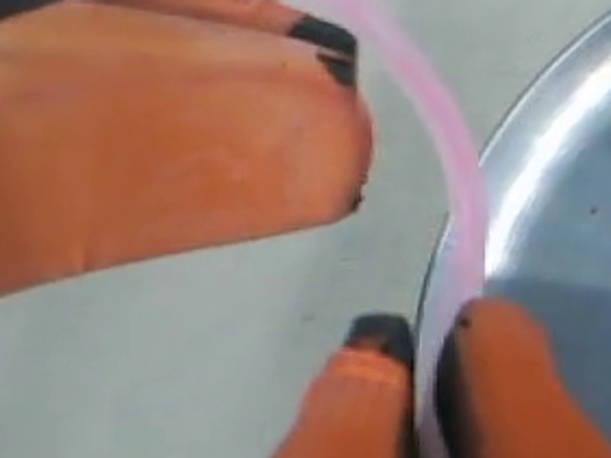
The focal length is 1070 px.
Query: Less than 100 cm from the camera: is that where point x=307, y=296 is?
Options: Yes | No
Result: Yes
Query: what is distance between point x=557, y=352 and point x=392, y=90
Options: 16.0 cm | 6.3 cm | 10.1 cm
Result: 16.0 cm
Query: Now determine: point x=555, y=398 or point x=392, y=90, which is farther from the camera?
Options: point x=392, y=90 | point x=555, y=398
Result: point x=392, y=90
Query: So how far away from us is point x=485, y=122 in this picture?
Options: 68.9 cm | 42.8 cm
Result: 42.8 cm
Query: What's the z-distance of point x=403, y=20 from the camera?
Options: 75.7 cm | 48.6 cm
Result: 48.6 cm
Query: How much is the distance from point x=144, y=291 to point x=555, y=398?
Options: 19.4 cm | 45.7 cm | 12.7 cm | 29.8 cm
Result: 45.7 cm
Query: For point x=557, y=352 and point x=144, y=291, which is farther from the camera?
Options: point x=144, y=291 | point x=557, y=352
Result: point x=144, y=291
